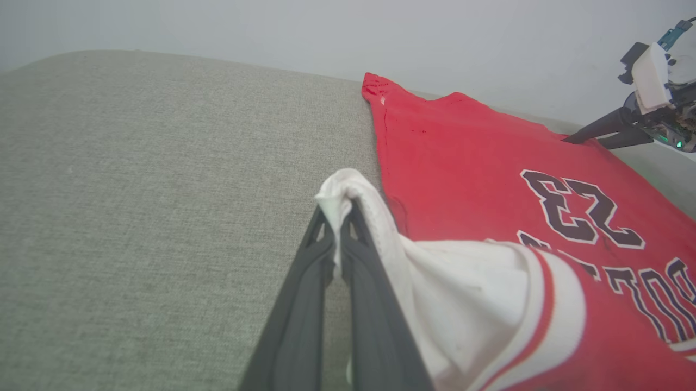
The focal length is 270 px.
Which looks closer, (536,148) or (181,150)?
(181,150)

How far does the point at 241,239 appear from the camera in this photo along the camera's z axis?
0.496 feet

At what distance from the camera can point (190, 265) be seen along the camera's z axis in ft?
0.447

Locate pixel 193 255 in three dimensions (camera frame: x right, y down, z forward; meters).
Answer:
(-0.081, 0.037, 0.140)

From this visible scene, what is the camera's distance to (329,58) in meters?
0.512

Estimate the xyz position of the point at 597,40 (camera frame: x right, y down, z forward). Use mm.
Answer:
(502, -292, 498)

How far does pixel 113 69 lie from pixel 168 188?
0.218 metres

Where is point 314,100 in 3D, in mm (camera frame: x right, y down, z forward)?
(-34, -94, 289)

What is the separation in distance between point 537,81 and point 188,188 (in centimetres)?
67.8

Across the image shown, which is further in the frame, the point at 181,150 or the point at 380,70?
the point at 380,70

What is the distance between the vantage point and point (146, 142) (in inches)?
7.62

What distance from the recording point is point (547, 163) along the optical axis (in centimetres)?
27.0

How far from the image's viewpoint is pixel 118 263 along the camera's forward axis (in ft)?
0.427

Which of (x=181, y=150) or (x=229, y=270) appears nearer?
(x=229, y=270)

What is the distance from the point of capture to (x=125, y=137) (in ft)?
0.638

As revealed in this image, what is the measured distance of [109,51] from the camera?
12.66 inches

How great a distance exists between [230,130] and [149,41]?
1.418ft

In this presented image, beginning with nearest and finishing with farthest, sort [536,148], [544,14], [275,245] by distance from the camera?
[275,245] → [536,148] → [544,14]

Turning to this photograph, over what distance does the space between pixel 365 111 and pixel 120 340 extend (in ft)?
0.869

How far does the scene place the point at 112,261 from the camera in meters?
0.130

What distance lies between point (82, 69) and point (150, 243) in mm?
270

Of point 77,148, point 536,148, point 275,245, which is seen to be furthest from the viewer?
point 536,148

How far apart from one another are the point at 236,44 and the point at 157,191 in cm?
42.8
